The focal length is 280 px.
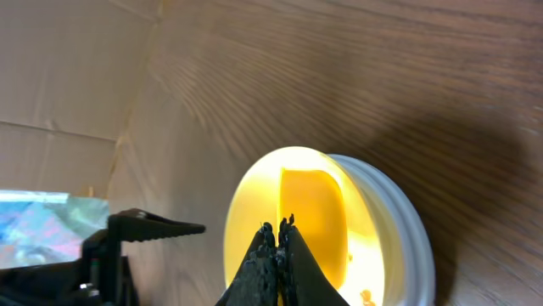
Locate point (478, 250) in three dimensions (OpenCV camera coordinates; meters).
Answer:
(0.120, 0.057, 0.156)

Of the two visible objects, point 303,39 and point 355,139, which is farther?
point 303,39

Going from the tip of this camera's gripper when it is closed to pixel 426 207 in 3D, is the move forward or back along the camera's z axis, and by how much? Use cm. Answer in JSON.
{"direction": "forward", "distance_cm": 8.6}

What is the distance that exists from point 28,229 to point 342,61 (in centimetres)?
107.1

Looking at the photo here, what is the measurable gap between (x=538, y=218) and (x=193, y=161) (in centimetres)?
41.0

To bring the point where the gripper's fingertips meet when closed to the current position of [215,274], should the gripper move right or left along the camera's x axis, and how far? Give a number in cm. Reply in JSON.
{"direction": "left", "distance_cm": 6.8}

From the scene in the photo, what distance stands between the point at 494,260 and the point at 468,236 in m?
0.016

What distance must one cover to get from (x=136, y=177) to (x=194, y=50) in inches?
13.90

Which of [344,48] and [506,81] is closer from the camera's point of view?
[506,81]

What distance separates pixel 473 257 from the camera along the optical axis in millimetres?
157

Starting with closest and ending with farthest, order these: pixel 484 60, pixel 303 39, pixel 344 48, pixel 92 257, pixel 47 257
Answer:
pixel 484 60, pixel 92 257, pixel 344 48, pixel 303 39, pixel 47 257

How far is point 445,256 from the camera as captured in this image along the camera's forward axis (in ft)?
0.550

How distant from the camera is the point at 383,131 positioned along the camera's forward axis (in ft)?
0.697

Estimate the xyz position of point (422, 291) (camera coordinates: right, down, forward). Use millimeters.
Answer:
(87, 79, 155)

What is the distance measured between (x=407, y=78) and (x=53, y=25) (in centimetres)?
83.0

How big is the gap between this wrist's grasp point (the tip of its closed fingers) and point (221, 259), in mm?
277

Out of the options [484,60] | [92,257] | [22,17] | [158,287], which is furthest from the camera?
[22,17]

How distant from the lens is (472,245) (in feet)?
0.520

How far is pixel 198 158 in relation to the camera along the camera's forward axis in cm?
44.3

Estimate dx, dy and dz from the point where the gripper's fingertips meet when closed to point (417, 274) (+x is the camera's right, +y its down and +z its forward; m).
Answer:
(0.084, 0.034, 0.059)

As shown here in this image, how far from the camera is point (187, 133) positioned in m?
0.495

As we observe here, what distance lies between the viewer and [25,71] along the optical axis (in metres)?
0.684

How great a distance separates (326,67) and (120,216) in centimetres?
23.1

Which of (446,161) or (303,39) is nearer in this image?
(446,161)

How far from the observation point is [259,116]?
338mm

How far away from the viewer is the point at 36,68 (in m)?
0.692

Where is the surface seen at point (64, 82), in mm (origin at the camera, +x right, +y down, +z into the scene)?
(-551, -186, 732)
